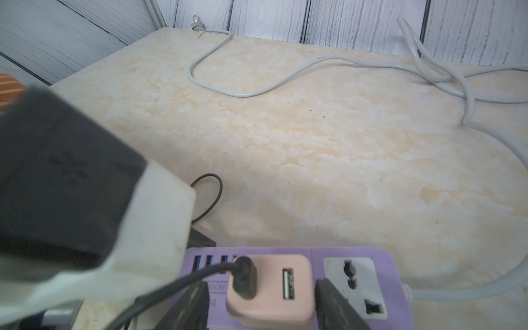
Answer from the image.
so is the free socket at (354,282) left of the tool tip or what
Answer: No
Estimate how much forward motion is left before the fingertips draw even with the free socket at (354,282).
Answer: Estimated 0.3 inches.
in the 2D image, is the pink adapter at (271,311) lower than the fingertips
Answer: Yes.
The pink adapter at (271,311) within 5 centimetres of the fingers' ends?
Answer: Yes
